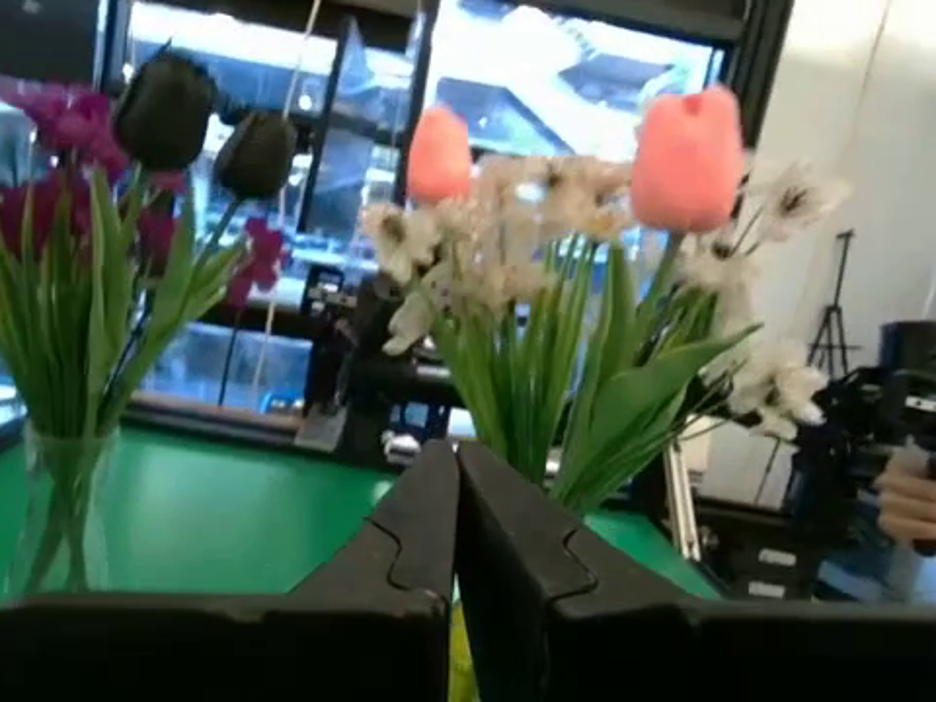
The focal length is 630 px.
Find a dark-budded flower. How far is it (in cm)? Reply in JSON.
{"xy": [162, 114], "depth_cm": 24.6}
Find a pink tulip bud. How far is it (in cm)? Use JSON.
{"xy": [687, 166], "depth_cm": 23.3}
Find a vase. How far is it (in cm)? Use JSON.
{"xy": [63, 548], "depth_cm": 32.5}
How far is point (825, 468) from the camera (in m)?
0.800
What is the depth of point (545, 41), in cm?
269.6
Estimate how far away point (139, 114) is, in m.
0.244
